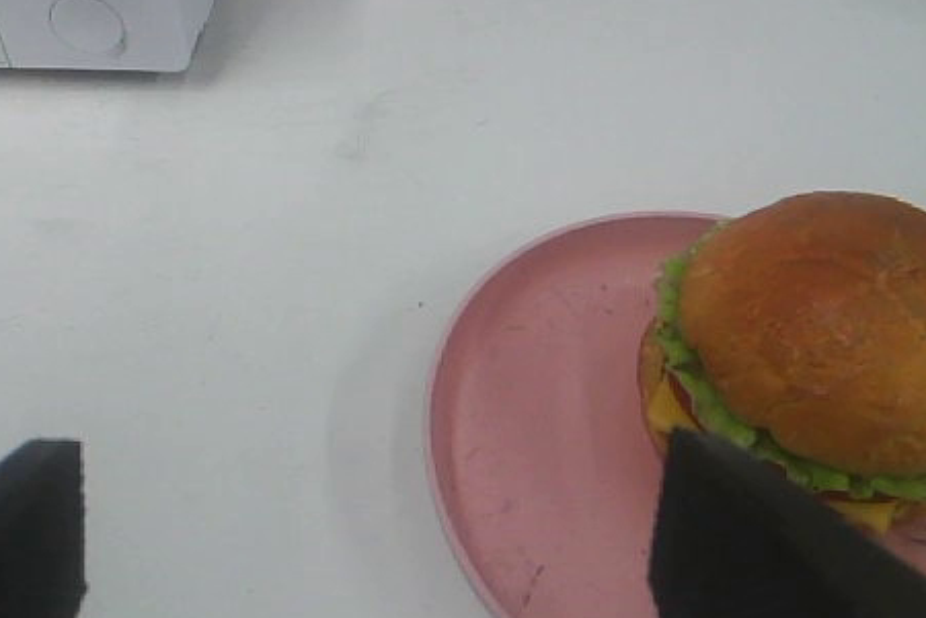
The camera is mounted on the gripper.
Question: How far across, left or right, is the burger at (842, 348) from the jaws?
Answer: Right: 14.7 centimetres

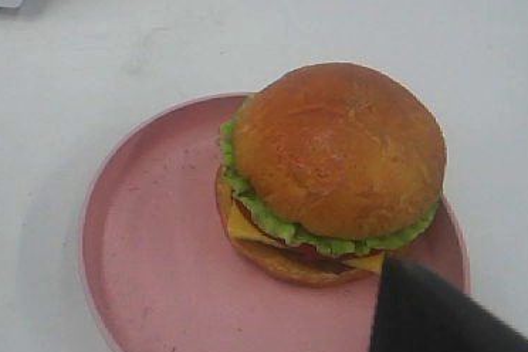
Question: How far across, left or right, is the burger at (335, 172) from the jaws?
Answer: Right: 7.9 centimetres

